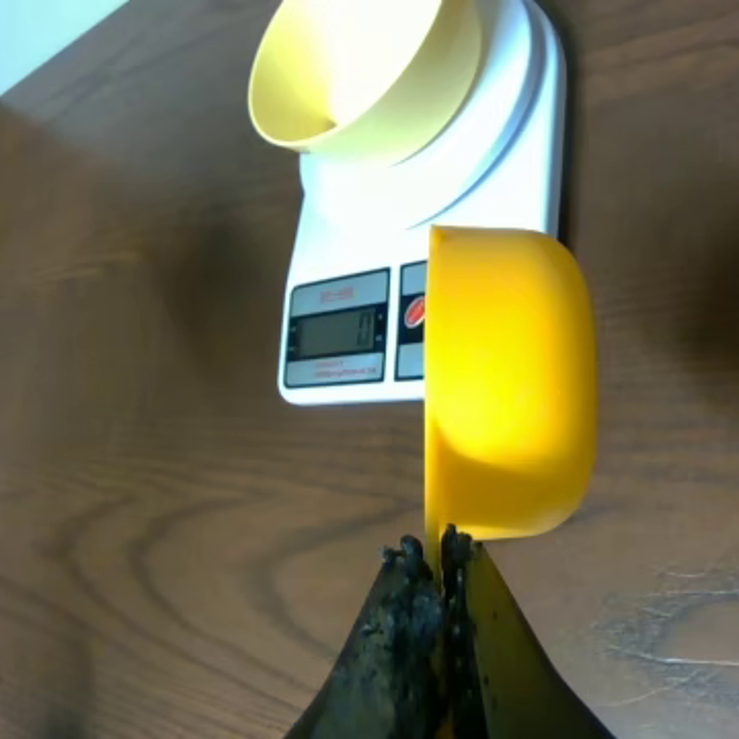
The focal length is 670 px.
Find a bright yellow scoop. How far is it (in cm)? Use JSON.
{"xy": [510, 327], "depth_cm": 11.0}
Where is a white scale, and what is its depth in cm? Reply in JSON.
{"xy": [481, 177], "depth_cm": 29.7}
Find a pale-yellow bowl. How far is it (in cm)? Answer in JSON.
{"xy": [364, 68], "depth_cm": 33.8}
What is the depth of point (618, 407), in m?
0.253
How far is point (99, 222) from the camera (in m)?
0.582
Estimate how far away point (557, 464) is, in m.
0.109
